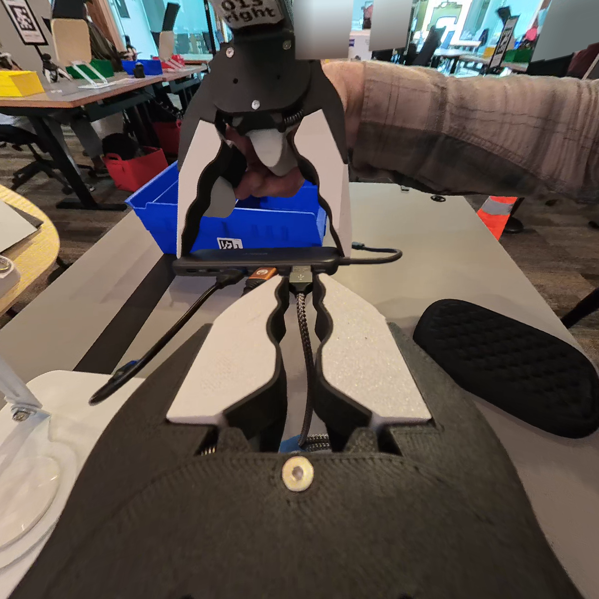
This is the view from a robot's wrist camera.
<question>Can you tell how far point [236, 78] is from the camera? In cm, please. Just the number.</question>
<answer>17.4</answer>
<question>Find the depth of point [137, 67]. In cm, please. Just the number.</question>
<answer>211.8</answer>
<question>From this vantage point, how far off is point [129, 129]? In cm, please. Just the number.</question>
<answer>276.3</answer>
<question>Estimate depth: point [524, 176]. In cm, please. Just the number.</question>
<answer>26.3</answer>
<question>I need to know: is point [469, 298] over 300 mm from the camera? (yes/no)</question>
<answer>Yes.</answer>
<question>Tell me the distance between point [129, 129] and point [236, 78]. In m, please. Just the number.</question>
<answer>3.601</answer>
